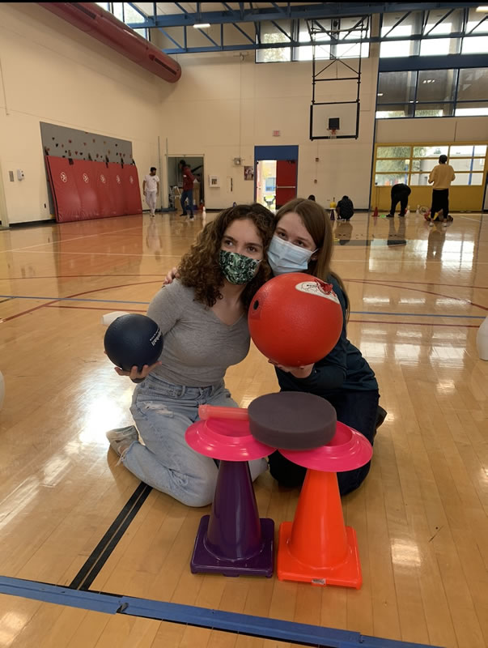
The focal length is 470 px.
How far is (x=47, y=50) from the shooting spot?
41.9 ft

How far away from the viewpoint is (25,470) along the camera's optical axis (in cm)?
216

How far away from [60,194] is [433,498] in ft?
45.7

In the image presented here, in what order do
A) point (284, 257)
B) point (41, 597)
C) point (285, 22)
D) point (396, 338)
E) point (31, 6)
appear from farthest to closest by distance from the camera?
1. point (285, 22)
2. point (31, 6)
3. point (396, 338)
4. point (284, 257)
5. point (41, 597)

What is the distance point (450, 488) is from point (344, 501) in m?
0.48

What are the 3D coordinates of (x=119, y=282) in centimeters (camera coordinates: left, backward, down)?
(158, -598, -53)

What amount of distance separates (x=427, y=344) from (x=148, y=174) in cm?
1648

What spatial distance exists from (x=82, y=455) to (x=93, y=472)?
17 cm

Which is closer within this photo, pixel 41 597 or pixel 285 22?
pixel 41 597

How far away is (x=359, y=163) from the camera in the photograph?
19234 millimetres

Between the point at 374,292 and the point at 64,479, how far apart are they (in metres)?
4.36

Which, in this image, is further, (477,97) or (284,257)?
(477,97)

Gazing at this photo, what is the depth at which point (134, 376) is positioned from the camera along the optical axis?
6.13ft

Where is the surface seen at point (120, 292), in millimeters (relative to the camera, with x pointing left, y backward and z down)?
(1419, -5461, -369)

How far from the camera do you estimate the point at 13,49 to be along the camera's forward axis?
11.5 meters

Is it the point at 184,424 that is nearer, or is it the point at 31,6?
the point at 184,424

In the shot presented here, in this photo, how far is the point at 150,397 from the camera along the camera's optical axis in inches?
86.8

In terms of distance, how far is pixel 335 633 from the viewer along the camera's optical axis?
4.50 feet

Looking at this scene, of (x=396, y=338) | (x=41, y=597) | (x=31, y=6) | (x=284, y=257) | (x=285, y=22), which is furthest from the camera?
(x=285, y=22)

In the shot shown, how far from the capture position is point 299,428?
58.2 inches

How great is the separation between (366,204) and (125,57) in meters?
10.8

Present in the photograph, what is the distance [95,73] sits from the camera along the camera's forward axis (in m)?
15.2

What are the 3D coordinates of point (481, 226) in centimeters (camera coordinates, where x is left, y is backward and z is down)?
(-682, -1358, -280)
